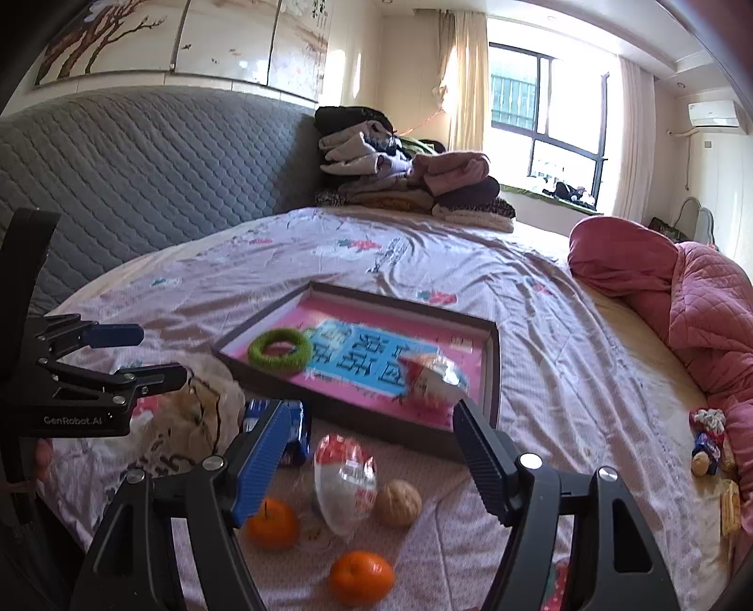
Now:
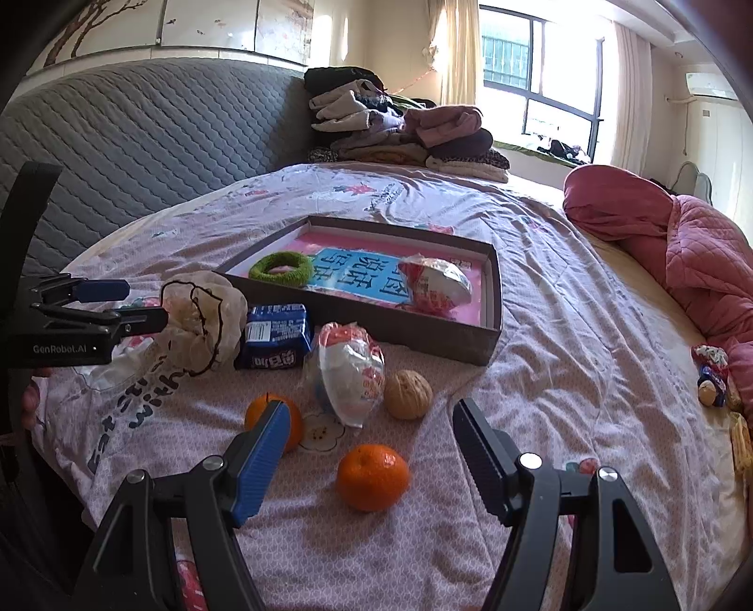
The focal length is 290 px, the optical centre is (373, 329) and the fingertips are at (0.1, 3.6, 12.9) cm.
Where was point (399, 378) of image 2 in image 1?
[390, 491]
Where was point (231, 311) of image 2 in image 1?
[229, 409]
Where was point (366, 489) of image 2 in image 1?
[354, 593]
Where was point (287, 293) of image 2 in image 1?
[285, 385]
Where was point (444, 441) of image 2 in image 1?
[430, 545]
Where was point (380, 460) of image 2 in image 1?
[368, 570]
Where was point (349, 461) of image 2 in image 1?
[340, 569]
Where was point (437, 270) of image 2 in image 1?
[436, 372]
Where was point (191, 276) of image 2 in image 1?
[190, 358]
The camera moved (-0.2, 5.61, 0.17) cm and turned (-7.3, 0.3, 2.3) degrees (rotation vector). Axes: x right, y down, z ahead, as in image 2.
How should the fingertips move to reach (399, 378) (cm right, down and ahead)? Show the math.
In image 1: (390, 491)
Lens distortion: too large to triangulate
Depth ≈ 18.8 cm
Right of the camera = (x - centre x) · depth / focal length = (399 - 373) · 18.8 / 290 = 1.7 cm
Down from the camera = (y - centre y) · depth / focal length = (378 - 329) · 18.8 / 290 = 3.2 cm
Offset = (right, down, depth) - fingertips = (1.7, 3.2, 18.8) - (0.1, 3.6, 12.9) = (1.6, -0.4, 5.9) cm
Between the fingers? no
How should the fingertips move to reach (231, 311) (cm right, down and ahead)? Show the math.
In image 1: (229, 409)
Lens distortion: too large to triangulate
Depth ≈ 20.5 cm
Right of the camera ≈ -11.0 cm
Down from the camera ≈ -1.4 cm
Offset = (right, down, depth) - fingertips = (-11.0, -1.4, 20.5) - (0.1, 3.6, 12.9) = (-11.1, -5.0, 7.6) cm
Between the fingers? no
